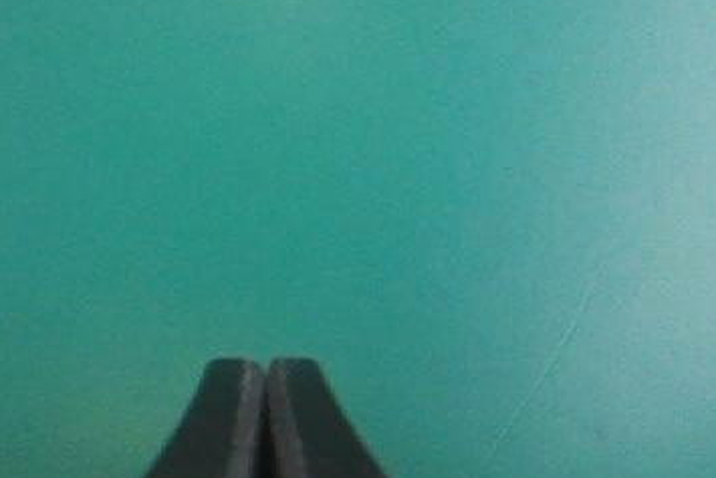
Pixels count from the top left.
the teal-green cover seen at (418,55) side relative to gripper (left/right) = right
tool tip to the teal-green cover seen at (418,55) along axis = 210 mm
